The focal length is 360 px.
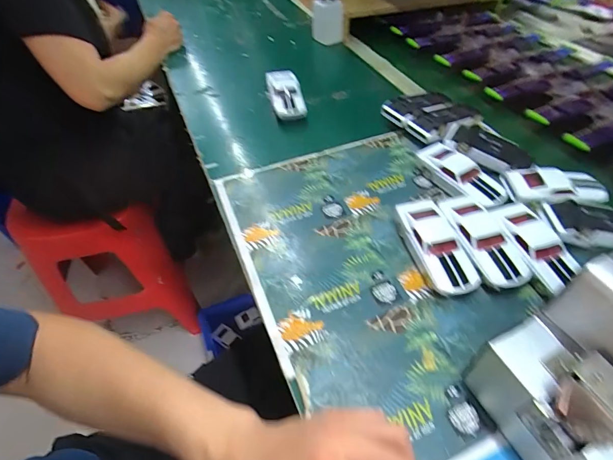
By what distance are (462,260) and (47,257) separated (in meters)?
0.94

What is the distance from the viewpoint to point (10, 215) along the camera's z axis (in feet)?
2.72

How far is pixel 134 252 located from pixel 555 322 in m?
0.87

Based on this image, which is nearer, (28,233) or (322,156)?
(322,156)

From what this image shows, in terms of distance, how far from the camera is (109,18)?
1262 millimetres

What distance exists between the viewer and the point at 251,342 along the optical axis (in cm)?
113.5

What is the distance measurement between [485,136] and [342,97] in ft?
0.93

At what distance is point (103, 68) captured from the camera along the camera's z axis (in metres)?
0.67

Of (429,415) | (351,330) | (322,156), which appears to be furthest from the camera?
(322,156)

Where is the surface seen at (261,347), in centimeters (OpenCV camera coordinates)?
(-13.9, 37.6, 113.3)

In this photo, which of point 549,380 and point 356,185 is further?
point 356,185

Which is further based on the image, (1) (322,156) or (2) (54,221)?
(2) (54,221)

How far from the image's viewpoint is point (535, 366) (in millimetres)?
248

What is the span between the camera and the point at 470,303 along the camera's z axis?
376mm

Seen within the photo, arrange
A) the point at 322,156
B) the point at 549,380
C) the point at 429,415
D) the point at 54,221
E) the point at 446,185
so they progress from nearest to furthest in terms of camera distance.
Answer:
the point at 549,380
the point at 429,415
the point at 446,185
the point at 322,156
the point at 54,221

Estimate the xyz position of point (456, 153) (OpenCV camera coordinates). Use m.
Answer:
(0.209, -0.106, 0.481)

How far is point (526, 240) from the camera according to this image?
38.1cm

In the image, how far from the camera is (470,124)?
0.53 metres

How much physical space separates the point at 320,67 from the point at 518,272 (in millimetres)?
767

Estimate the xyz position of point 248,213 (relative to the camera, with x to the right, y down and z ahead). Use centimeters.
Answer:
(-7.6, -2.2, 48.6)

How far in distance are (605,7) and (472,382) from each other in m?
1.05

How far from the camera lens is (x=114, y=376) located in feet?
1.02

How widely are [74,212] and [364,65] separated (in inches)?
28.36
